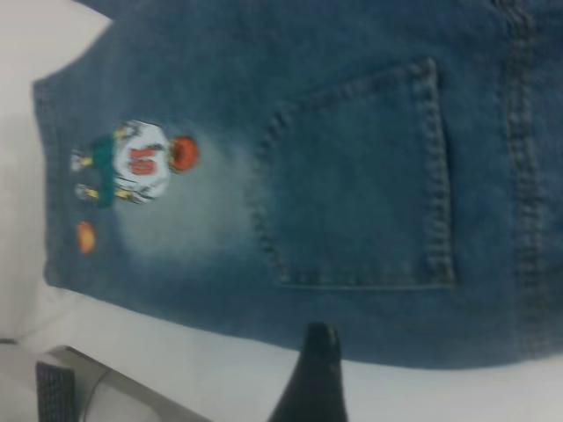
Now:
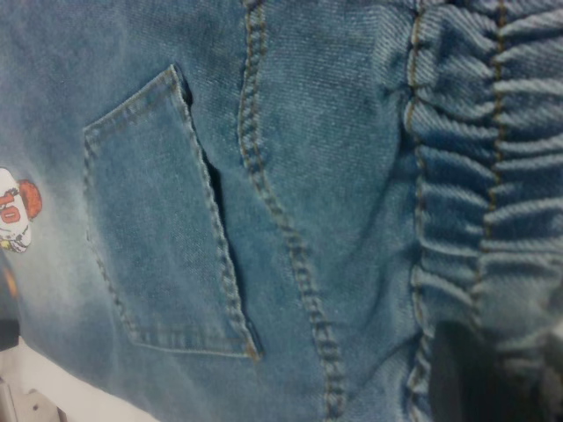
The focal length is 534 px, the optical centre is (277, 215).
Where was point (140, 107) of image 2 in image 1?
[360, 89]
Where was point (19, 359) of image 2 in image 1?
[58, 316]
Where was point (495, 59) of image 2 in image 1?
out of view
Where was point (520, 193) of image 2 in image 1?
out of view
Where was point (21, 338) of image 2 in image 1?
[74, 293]
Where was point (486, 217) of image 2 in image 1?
out of view
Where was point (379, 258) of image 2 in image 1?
out of view
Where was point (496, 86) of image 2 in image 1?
out of view
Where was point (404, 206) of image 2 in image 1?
out of view
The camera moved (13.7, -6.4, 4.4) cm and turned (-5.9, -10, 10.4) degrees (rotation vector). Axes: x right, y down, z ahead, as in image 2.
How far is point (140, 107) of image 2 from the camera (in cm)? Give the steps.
Same point in image 1: (360, 89)
Lens distortion: small
Without the rotation = (360, 89) rotated by (5.9, 10, -10.4) degrees = (431, 0)
Shift in x = 431 − 140 = 291 px
Pixels from centre = 431 − 277 = 154 px
Depth = (focal length × move right − pixels from centre × move ahead) / shift = (534 × 13.7 − 154 × 4.4) / 291 = (7315.8 − 677.6) / 291 = 6638.2 / 291 = 22.8 cm
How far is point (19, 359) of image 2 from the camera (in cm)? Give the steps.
Same point in image 1: (58, 316)
Lens distortion: small
Without the rotation = (58, 316) rotated by (5.9, 10, -10.4) degrees = (178, 284)
Shift in x = 178 − 19 = 159 px
Pixels from centre = 178 − 277 = -99 px
Depth = (focal length × move right − pixels from centre × move ahead) / shift = (534 × 13.7 − (-99) × 4.4) / 159 = (7315.8 − (-435.6)) / 159 = 7751.4 / 159 = 48.8 cm
